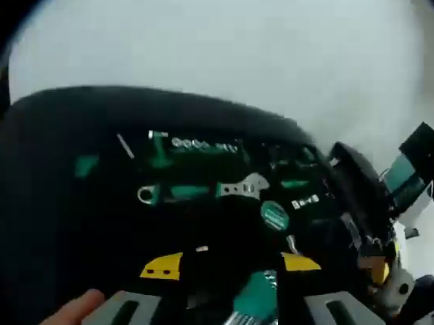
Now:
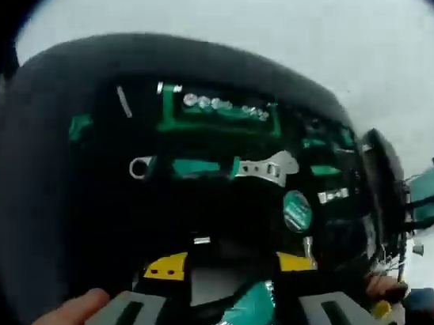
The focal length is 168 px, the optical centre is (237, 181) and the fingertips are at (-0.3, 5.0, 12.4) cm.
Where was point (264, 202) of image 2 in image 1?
[247, 212]
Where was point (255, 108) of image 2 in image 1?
[225, 144]
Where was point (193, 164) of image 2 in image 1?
[187, 189]
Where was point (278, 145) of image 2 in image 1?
[249, 169]
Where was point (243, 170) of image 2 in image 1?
[225, 191]
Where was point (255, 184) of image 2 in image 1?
[237, 200]
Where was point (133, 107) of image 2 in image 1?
[133, 150]
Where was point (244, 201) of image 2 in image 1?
[230, 212]
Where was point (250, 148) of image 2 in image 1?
[228, 174]
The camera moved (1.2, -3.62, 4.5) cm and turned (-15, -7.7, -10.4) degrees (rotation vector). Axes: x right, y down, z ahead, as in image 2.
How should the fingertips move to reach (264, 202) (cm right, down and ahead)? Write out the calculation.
Same point in image 1: (247, 212)
Lens distortion: small
Without the rotation = (247, 212) rotated by (15, 7.7, 10.4) degrees = (268, 171)
Shift in y = 171 − 202 = -31 px
Pixels from centre = 171 − 181 = -10 px
Depth = (focal length × move down − pixels from centre × move ahead) ÷ shift = (168 × (-3.62) − (-10) × 4.5) ÷ (-31) = (-608.16 − (-45)) ÷ (-31) = -563.16 ÷ (-31) = 18.2 cm
Right of the camera = (x − centre x) × depth ÷ focal length = (264 − 237) × 18.2 ÷ 168 = 2.9 cm
Down from the camera = (y − centre y) × depth ÷ focal length = (202 − 181) × 18.2 ÷ 168 = 2.3 cm
Offset = (right, down, depth) − fingertips = (2.9, 2.3, 18.2) − (-0.3, 5.0, 12.4) = (3.2, -2.7, 5.8) cm
Would closing now pinch that exact spot? no
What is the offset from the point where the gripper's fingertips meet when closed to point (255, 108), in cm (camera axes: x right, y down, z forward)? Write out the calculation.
Same point in image 1: (225, 144)
Lens distortion: too large to triangulate
Depth ≈ 23.5 cm
Right of the camera ≈ 2.8 cm
Down from the camera ≈ -10.9 cm
Offset = (right, down, depth) − fingertips = (2.8, -10.9, 23.5) − (-0.3, 5.0, 12.4) = (3.1, -15.9, 11.1) cm
Would closing now pinch that exact spot? no
